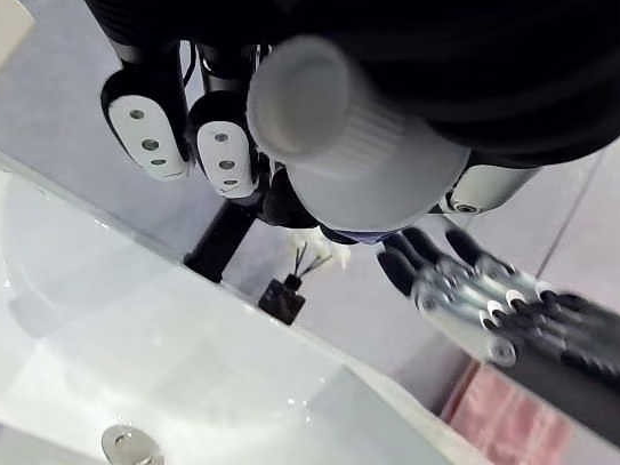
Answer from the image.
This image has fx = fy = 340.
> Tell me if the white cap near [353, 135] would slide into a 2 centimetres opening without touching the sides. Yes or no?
No.
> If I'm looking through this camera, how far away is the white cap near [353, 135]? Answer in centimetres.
Close to 6.2 centimetres.
